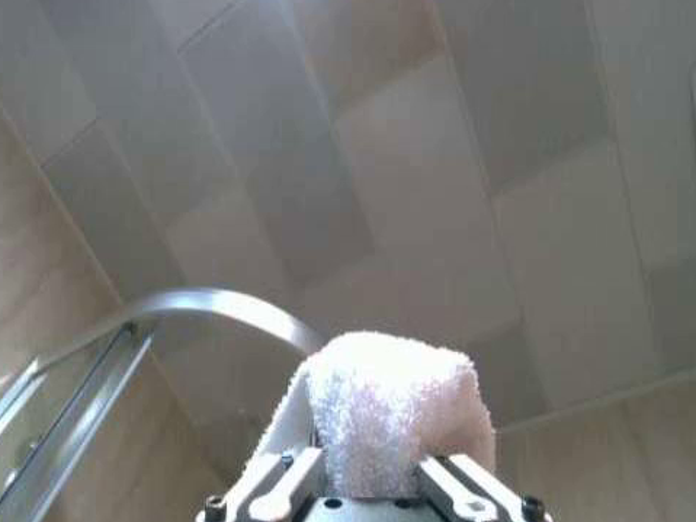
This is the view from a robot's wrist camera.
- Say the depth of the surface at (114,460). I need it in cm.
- ~142 cm
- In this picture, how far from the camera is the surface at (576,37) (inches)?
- ~41 in
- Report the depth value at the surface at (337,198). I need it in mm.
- ~1310 mm
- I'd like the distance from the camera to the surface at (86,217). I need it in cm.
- ~151 cm
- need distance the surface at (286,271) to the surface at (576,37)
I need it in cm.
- ~87 cm
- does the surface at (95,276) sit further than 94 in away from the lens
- No
